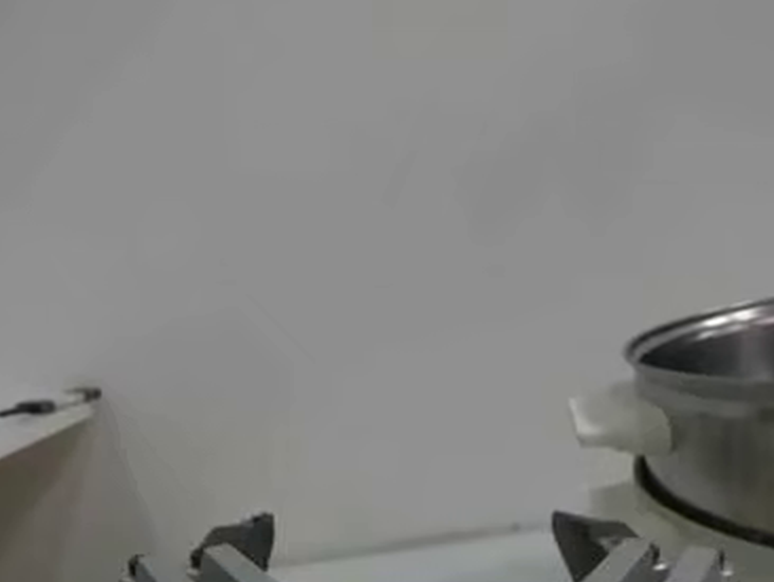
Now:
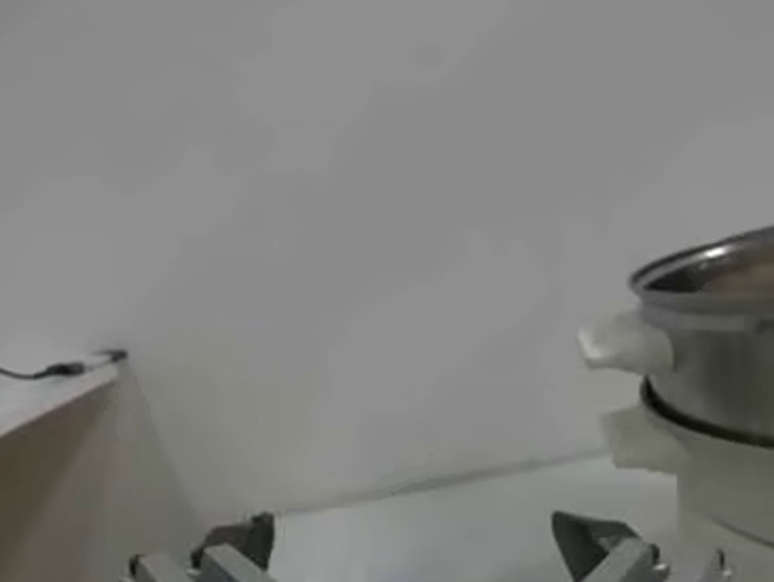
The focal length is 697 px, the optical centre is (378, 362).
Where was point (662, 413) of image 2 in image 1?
[658, 498]
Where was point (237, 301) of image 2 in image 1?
[219, 344]
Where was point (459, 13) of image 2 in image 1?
[459, 66]
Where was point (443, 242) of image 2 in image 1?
[433, 294]
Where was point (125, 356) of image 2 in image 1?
[100, 395]
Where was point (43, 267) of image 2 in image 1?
[20, 299]
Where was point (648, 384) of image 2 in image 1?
[643, 463]
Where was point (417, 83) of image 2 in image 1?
[413, 133]
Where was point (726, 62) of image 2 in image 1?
[725, 128]
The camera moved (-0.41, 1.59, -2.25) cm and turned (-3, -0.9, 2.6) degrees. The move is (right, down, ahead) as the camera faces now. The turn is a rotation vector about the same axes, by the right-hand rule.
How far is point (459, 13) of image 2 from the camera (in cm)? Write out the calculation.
Match in image 1: (459, 66)
Lens distortion: small
With the camera's turn undone = (459, 66) rotated by (3, 0.9, -2.6) degrees = (458, 18)
Parallax in y = 18 - 13 = 5 px, too small to triangulate
Depth by eye ≈ 66.9 cm
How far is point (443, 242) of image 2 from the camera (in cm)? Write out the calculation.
Match in image 1: (433, 294)
Lens distortion: small
With the camera's turn undone = (433, 294) rotated by (3, 0.9, -2.6) degrees = (440, 254)
Parallax in y = 254 - 242 = 12 px
Pixels from centre = 254 - 362 = -108 px
Depth = (focal length * move down - pixels from centre * move ahead) / parallax = (697 * 1.59 - (-108) * (-2.25)) / 12 = (1108.23 - 243) / 12 = 865.23 / 12 = 72.1 cm
